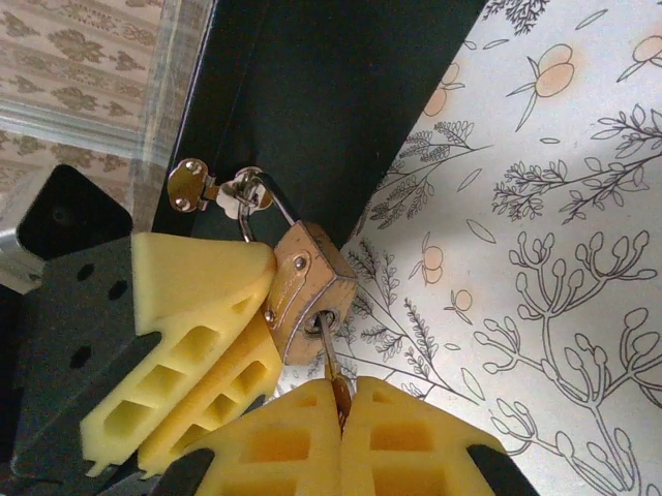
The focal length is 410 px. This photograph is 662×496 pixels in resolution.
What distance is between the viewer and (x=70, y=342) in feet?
0.304

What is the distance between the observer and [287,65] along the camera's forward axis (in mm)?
122

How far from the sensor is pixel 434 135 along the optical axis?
15.2 cm

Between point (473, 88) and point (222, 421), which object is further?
point (473, 88)

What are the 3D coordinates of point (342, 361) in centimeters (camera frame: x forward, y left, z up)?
(18.5, -0.4, -5.2)

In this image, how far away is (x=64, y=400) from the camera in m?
0.083

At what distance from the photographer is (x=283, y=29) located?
0.115 metres

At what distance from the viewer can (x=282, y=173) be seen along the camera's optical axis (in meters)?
0.149

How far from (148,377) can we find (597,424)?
0.106m

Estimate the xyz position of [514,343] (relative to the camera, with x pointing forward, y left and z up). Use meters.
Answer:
(0.114, -0.051, -0.027)

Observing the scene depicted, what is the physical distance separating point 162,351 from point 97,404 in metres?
0.017

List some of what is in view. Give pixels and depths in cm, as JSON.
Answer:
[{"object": "key", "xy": [341, 393], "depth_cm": 8.3}, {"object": "silvery shackle", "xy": [260, 197], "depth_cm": 13.9}, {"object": "small metal latch", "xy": [191, 187], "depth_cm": 12.9}, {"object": "dark tin", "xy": [310, 94], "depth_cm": 13.2}, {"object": "padlock", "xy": [306, 290], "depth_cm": 9.9}, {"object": "table", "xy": [539, 207], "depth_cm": 11.3}]

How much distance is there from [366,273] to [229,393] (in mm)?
83

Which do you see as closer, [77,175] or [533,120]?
[533,120]

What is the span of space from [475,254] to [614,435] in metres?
0.059

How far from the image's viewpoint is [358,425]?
0.231ft

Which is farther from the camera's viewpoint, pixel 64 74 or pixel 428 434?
pixel 64 74

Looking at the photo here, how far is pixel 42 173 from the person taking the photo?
15.4 cm
